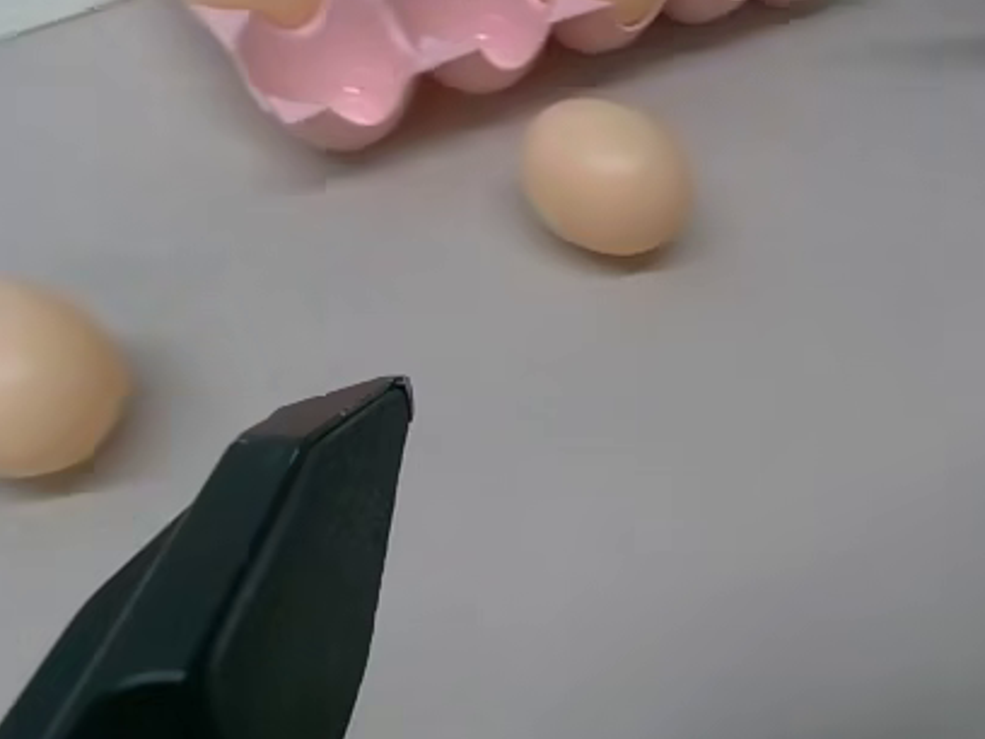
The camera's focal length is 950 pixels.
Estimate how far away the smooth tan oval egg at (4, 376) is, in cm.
20.2
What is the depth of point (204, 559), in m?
0.07
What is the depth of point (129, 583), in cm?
6.5
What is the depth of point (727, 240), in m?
0.27
